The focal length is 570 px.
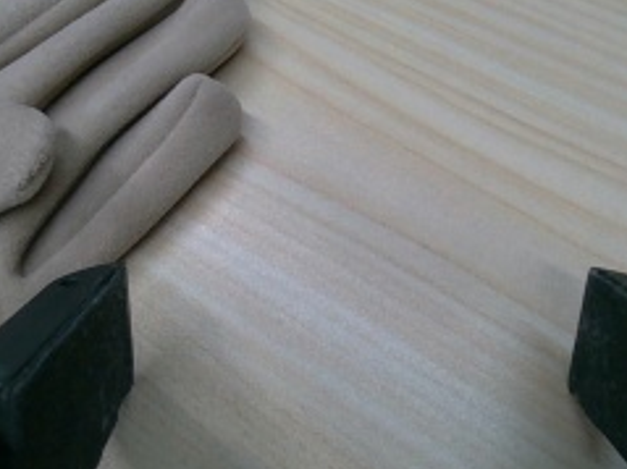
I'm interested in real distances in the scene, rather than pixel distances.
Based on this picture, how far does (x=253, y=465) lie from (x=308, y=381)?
0.058 ft

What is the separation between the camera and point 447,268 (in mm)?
117

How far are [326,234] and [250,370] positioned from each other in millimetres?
33

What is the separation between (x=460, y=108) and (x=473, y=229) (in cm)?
3.4

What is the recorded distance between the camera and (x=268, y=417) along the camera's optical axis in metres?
0.101

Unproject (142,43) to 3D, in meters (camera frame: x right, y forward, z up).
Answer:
(-0.040, 0.133, 0.045)

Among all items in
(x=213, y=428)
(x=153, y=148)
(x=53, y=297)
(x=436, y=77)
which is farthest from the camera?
(x=436, y=77)

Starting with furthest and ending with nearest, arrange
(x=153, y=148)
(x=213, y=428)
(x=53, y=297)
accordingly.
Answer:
(x=153, y=148), (x=213, y=428), (x=53, y=297)

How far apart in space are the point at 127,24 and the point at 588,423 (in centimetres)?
12.7

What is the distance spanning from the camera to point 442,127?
0.445 feet

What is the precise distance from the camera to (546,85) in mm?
143

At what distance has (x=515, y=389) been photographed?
10.4cm

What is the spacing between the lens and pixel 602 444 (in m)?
0.100

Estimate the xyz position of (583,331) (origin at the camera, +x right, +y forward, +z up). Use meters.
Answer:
(0.041, 0.087, -0.015)

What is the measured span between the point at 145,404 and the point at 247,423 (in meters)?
0.019

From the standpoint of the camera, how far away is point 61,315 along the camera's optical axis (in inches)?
2.73

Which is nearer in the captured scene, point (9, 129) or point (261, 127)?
point (9, 129)

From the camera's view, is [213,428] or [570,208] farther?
[570,208]

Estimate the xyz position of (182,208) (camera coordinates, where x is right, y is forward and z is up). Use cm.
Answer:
(-2.8, 12.3, 0.6)

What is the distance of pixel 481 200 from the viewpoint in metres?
0.125

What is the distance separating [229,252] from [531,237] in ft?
0.207

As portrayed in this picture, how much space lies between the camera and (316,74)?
14.3 cm

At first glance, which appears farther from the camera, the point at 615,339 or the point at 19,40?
the point at 19,40
